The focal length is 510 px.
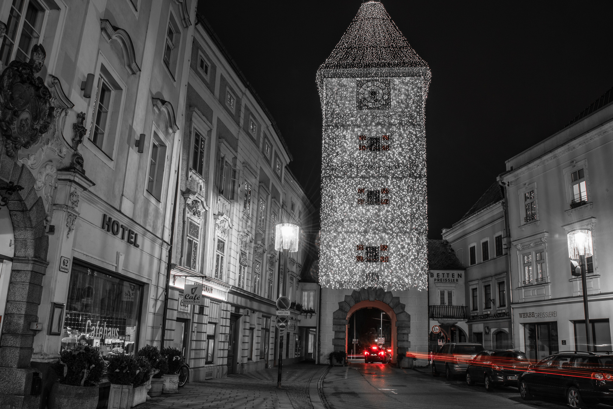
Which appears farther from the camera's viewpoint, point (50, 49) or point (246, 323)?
point (246, 323)

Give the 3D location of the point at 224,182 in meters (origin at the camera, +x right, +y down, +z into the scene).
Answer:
(-3.96, -1.06, 24.75)

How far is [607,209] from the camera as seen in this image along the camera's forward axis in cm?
2459

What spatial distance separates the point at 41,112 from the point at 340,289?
31.7 m

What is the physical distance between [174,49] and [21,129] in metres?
10.4

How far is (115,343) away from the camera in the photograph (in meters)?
13.6

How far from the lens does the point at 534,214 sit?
3020 centimetres

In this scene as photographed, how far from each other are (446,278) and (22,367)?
37.8 meters

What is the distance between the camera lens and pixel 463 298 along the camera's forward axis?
1667 inches

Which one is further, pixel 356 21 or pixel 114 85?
pixel 356 21

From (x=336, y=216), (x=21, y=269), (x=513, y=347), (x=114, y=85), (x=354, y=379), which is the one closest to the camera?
(x=21, y=269)

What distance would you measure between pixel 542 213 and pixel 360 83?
17.8m

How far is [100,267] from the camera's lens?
12.4m

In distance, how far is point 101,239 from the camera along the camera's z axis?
1239cm

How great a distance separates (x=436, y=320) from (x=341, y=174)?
47.5ft

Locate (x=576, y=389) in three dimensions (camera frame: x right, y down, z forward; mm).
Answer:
(7947, 5430, 14984)

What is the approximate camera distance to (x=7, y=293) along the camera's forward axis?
9.39m

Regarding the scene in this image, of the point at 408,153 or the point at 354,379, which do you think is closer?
the point at 354,379

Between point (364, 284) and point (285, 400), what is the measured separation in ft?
77.6

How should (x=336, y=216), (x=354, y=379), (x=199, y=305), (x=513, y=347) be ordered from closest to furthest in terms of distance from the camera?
(x=199, y=305)
(x=354, y=379)
(x=513, y=347)
(x=336, y=216)

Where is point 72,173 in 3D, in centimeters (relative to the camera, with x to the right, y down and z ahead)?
(-473, -62, 1029)

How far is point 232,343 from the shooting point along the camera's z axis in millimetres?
26500

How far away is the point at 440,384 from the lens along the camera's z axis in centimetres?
2411
